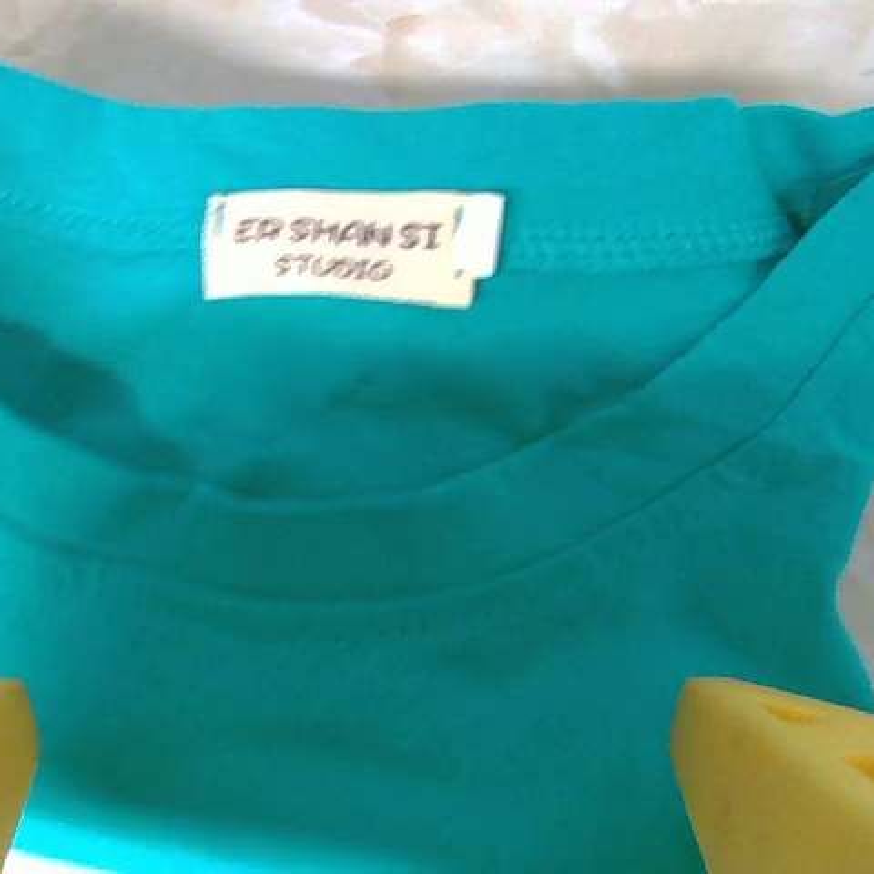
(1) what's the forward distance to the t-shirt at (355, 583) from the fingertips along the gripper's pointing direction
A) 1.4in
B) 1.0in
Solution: A
